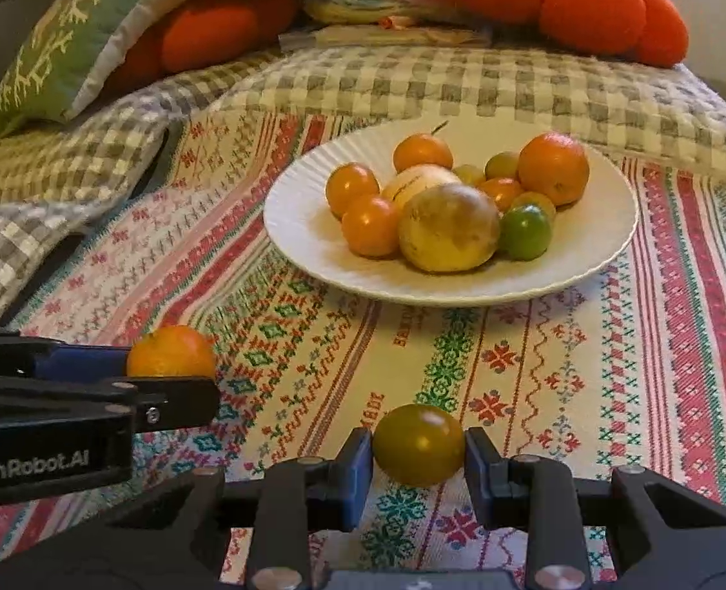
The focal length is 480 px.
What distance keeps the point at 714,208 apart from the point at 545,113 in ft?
0.51

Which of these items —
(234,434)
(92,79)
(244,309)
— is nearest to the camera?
(234,434)

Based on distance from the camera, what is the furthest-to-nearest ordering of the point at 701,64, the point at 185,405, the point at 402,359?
the point at 701,64, the point at 402,359, the point at 185,405

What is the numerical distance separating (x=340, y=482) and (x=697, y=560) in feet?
0.24

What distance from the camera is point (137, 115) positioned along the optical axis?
41.2cm

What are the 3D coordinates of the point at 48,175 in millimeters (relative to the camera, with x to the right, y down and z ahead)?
(-335, -130, 417)

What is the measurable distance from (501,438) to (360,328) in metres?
0.09

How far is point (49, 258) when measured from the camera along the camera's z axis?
14.15 inches

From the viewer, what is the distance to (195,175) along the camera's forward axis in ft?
1.41

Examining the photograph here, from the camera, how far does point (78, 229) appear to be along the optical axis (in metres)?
0.35

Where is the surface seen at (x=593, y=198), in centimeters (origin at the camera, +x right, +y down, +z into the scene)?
(13.4, -5.9, 25.7)

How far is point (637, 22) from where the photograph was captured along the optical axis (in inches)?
14.52

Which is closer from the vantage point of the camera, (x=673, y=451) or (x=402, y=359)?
(x=673, y=451)

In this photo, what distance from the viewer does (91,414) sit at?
0.10m

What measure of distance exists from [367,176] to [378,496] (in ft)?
0.59

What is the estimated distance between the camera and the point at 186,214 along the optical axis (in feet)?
1.23

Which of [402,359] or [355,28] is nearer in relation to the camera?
[402,359]

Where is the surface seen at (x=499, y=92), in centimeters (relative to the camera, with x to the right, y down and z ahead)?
(10.9, -17.1, 36.3)

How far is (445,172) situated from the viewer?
0.27 meters

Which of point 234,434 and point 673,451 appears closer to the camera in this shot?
point 673,451

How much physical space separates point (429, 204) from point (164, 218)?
0.26 metres

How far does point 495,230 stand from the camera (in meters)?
0.22

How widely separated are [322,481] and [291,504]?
0.064 ft
